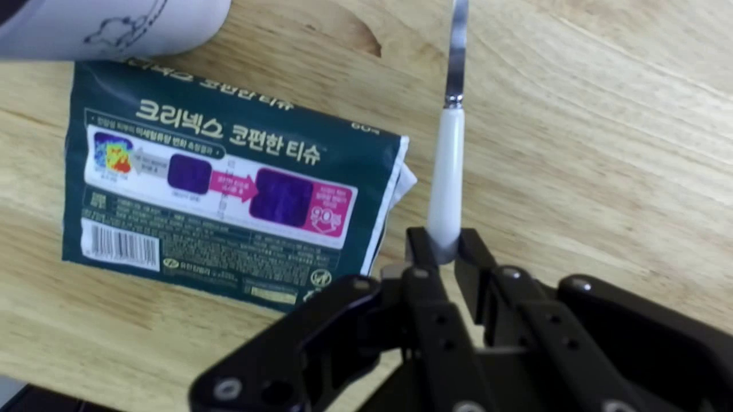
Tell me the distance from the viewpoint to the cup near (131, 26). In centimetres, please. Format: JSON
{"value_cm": 13.4}
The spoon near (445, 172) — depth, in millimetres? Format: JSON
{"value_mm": 158}
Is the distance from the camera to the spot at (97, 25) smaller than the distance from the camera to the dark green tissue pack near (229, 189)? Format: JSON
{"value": true}
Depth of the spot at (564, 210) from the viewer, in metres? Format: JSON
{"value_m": 0.240}
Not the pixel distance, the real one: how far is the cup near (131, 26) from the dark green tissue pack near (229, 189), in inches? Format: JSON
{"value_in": 3.3}
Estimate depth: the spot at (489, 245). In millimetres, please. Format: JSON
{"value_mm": 246}
